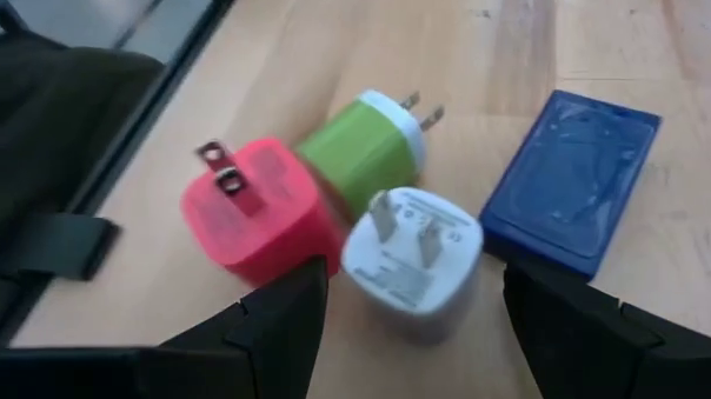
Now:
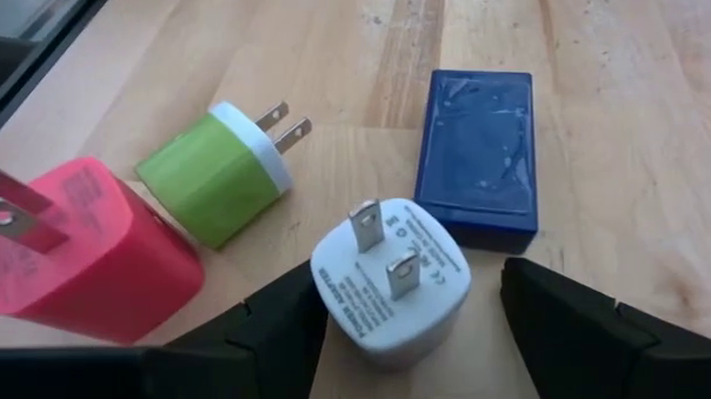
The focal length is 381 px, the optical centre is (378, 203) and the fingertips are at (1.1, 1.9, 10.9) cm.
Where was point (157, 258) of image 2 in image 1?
[326, 228]
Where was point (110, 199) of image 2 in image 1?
[294, 174]
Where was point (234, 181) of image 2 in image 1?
[386, 158]
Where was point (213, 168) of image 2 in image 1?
[369, 147]
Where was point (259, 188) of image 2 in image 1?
[402, 165]
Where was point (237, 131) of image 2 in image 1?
[386, 113]
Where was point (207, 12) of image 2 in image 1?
[320, 12]
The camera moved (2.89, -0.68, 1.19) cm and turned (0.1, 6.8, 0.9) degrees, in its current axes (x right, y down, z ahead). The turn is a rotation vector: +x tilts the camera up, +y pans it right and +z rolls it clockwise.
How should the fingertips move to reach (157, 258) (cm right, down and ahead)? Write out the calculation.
In image 1: (326, 228)
Lens distortion: small
Without the rotation = (326, 228) rotated by (-0.1, -6.8, -0.9) degrees = (279, 230)
Parallax in x = 279 - 157 = 122 px
Pixels from centre = 279 - 378 = -99 px
Depth = (focal length · move right - pixels from centre · move ahead) / parallax = (381 · 2.89 - (-99) · 1.19) / 122 = (1101.09 - (-117.81)) / 122 = 1218.9 / 122 = 10.0 cm
Right of the camera = (x - centre x) · depth / focal length = (157 - 378) · 10.0 / 381 = -5.8 cm
Down from the camera = (y - centre y) · depth / focal length = (258 - 203) · 10.0 / 381 = 1.4 cm
From the fingertips = (right, down, depth) - fingertips = (-5.8, 1.4, 10.0) - (1.1, 1.9, 10.9) = (-6.9, -0.5, -0.9) cm
Between the fingers? no
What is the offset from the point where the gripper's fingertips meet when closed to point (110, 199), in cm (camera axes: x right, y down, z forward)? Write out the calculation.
In image 1: (294, 174)
Lens distortion: small
Without the rotation = (294, 174) rotated by (-0.1, -6.8, -0.9) degrees = (245, 175)
Parallax in x = 245 - 110 = 135 px
Pixels from centre = 245 - 378 = -133 px
Depth = (focal length · move right - pixels from centre · move ahead) / parallax = (381 · 2.89 - (-133) · 1.19) / 135 = (1101.09 - (-158.27)) / 135 = 1259.36 / 135 = 9.3 cm
Right of the camera = (x - centre x) · depth / focal length = (110 - 378) · 9.3 / 381 = -6.5 cm
Down from the camera = (y - centre y) · depth / focal length = (199 - 203) · 9.3 / 381 = -0.1 cm
From the fingertips = (right, down, depth) - fingertips = (-6.5, -0.1, 9.3) - (1.1, 1.9, 10.9) = (-7.6, -2.0, -1.6) cm
Between the fingers? no
